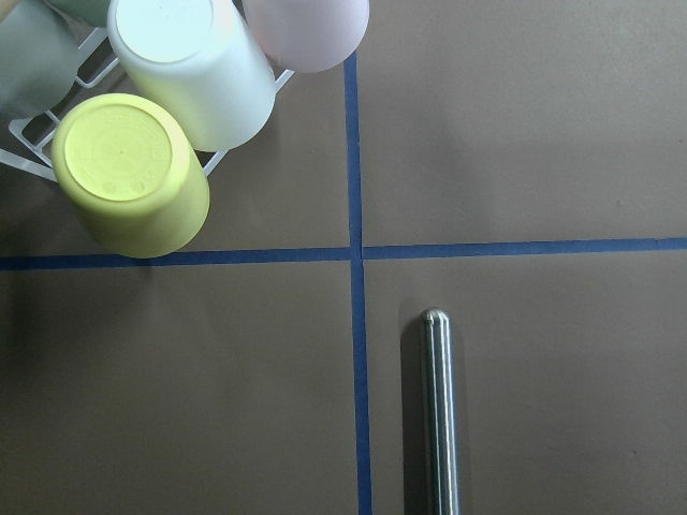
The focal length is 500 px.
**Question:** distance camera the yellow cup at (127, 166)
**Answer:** 21.9 cm

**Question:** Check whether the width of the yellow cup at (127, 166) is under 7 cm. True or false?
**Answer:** True

